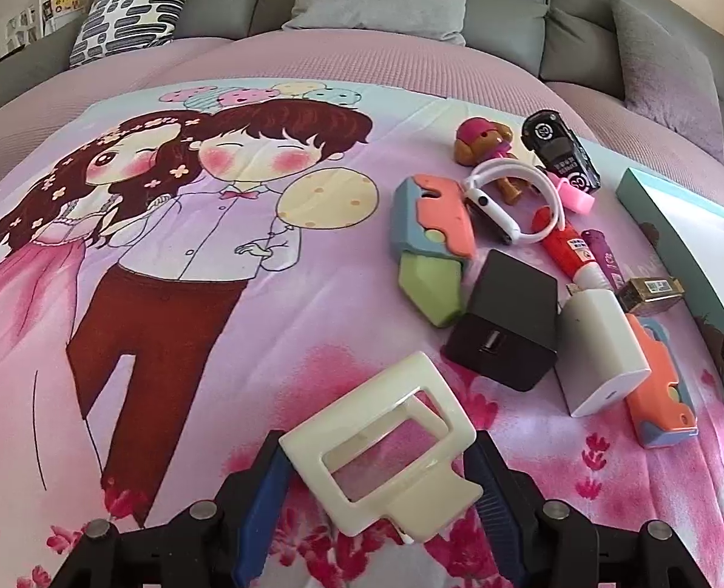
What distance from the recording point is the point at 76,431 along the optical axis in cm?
11.1

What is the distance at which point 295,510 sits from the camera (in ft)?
0.35

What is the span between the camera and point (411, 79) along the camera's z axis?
0.44 metres

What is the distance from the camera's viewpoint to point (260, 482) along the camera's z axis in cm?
8.2

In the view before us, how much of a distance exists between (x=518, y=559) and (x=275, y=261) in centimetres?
16.0

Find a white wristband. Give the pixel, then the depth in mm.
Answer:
(511, 202), 237 mm

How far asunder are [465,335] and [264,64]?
52.1cm

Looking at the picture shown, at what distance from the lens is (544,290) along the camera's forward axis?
15.0 cm

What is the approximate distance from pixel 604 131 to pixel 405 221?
0.58 m

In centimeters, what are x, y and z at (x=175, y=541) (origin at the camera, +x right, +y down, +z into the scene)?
(-4.0, 5.0, 5.8)

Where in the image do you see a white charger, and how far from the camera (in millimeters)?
(602, 351), 121 millimeters

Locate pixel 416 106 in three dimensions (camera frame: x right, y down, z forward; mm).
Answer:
(52, -191, 340)

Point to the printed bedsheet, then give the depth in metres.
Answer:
(165, 351), 0.140 metres

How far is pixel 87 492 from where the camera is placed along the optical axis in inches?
3.80

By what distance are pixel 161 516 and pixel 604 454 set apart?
0.18 m

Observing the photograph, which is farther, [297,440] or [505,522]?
[297,440]

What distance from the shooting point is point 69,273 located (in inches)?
6.44

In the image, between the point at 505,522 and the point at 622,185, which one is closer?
the point at 505,522

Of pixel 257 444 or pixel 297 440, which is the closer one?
pixel 297 440

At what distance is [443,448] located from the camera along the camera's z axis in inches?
3.87

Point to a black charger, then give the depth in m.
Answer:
(505, 321), 0.132 m
